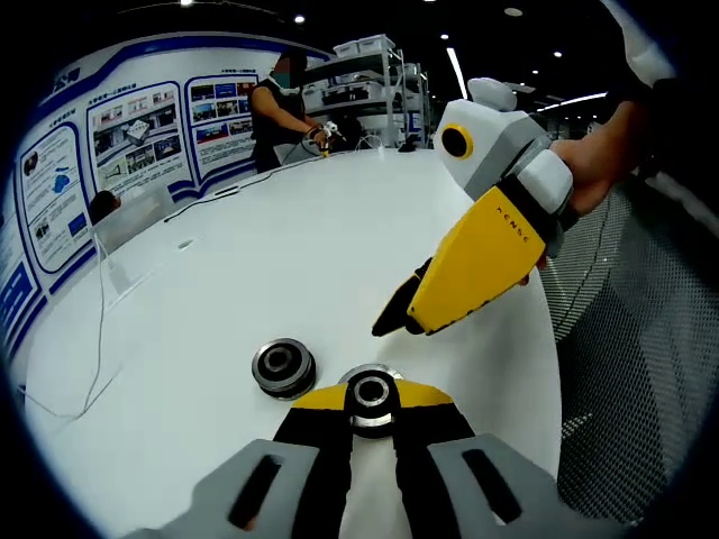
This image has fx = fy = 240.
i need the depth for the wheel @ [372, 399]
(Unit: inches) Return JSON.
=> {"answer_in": 4.8}
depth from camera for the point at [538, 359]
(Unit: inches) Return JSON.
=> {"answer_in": 5.3}
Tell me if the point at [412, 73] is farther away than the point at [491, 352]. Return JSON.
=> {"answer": true}
